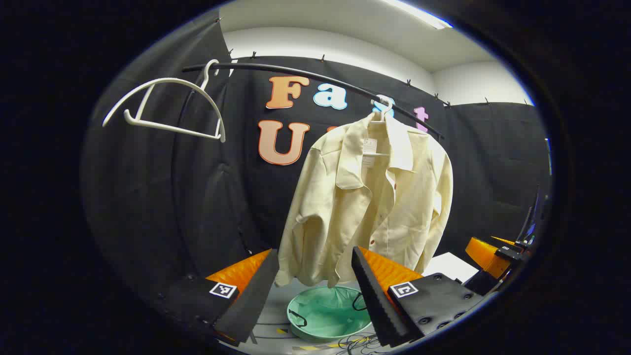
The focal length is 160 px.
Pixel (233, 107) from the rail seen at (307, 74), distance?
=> Roughly 82.0 cm
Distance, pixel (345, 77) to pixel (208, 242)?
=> Roughly 156.0 cm
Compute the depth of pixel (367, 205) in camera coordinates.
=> Roughly 40.4 cm
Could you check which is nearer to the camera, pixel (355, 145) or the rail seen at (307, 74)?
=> The rail seen at (307, 74)
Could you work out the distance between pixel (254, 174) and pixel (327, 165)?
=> Roughly 75.9 cm
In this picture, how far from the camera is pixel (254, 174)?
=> Roughly 99.9 cm
